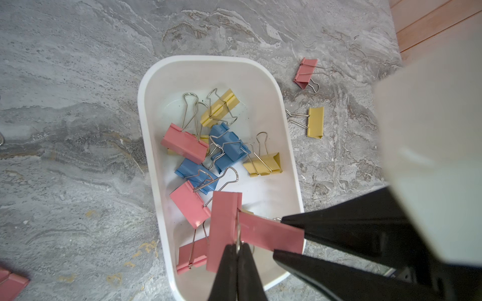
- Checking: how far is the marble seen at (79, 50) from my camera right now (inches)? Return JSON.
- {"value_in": 7.5}
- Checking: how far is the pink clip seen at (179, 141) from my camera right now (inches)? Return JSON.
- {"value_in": 7.6}
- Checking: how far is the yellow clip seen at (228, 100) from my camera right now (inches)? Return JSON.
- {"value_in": 7.8}
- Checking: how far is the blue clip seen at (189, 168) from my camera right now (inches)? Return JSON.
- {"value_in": 8.0}
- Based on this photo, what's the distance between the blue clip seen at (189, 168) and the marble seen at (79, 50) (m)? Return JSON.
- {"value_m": 0.176}
